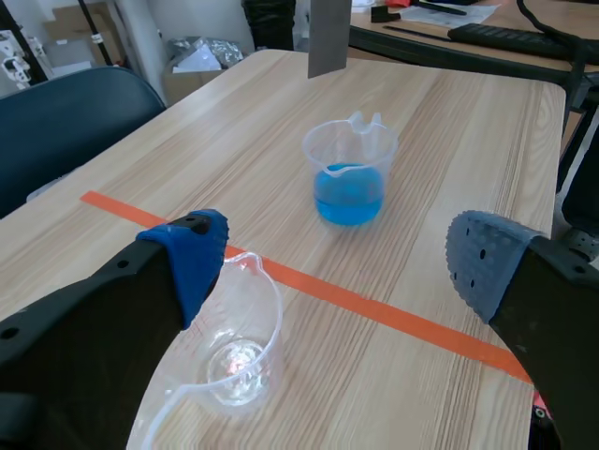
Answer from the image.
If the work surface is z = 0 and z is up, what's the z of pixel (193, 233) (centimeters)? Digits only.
21.7
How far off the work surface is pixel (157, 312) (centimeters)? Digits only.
21.1
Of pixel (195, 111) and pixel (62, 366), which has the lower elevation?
pixel (195, 111)
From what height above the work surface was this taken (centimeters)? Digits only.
28.6
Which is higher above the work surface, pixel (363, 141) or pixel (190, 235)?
pixel (190, 235)
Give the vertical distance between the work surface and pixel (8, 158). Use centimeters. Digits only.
2.3
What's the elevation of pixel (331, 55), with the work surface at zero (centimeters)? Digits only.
17.2
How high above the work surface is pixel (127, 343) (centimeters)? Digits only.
21.5
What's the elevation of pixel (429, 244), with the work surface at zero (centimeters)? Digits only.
0.0
